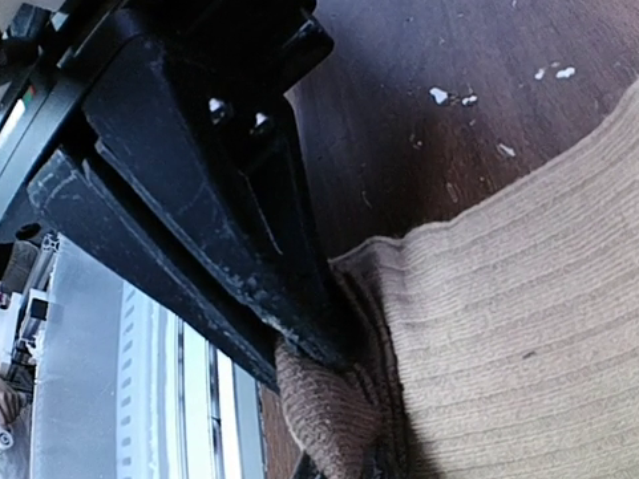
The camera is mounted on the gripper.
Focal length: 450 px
I'd like the distance from the camera to the spot at (439,405). No need to be exact.
0.09 metres

I want the one farther from the camera, the spot at (114,327) or the spot at (344,364).
the spot at (114,327)

Which one is more distant from the lens: the spot at (124,285) or the spot at (122,429)?
the spot at (124,285)

Which is closer: the spot at (247,139), the spot at (494,385)?
the spot at (494,385)

Checking: how far is the spot at (247,139) from the spot at (344,364)? No need to be exact.
0.07 metres

